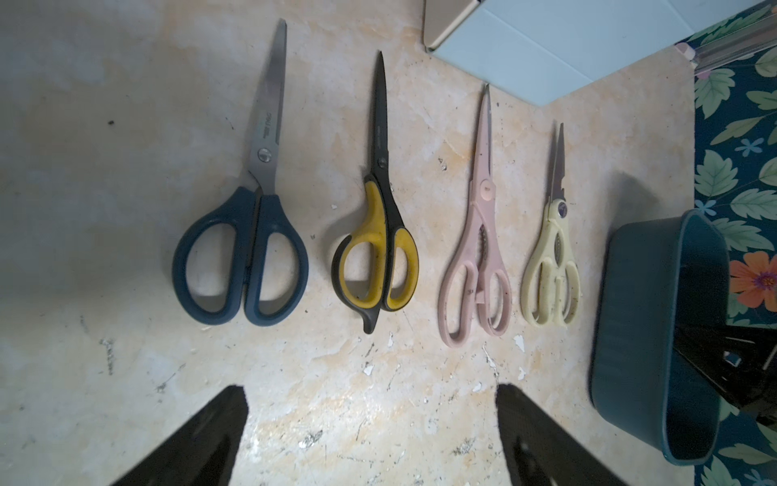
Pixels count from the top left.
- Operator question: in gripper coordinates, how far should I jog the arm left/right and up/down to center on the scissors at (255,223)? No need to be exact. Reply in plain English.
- The alignment correction needed for the scissors at (255,223) in the end effector's frame is 3 in left and 1 in up.
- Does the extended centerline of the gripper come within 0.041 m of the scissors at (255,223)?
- nope
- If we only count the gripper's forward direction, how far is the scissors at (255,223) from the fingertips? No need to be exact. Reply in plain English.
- The axial distance from the jaws to the scissors at (255,223) is 3 in.
